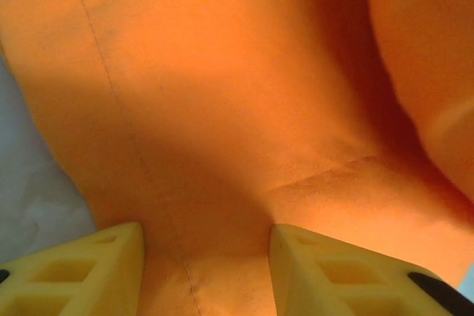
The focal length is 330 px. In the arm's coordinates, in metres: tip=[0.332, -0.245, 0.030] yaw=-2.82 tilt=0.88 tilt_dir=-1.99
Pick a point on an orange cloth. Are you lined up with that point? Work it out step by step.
Orange cloth: pixel (194, 60)
Where the gripper would land if lowered straight down: (205, 238)
Error right in the picture ≈ -0.007 m
Error up in the picture ≈ 0.051 m
Picture right, in the arm's axes = (cos(yaw), sin(yaw)) = (cos(-2.82), sin(-2.82)) = (-0.949, -0.316)
Picture up, in the arm's axes = (-sin(yaw), cos(yaw)) = (0.316, -0.949)
Move = error right × picture right + error up × picture up = -0.007 × (-0.949, -0.316) + 0.051 × (0.316, -0.949) = (0.023, -0.046) m
New position = tip + move = (0.332, -0.245) + (0.023, -0.046) = (0.355, -0.291) m
Distance to move = √(0.023² + (-0.046)²) = 0.051 m
Lined up (within 0.02 m)? 0.051 ≥ 0.02, so no
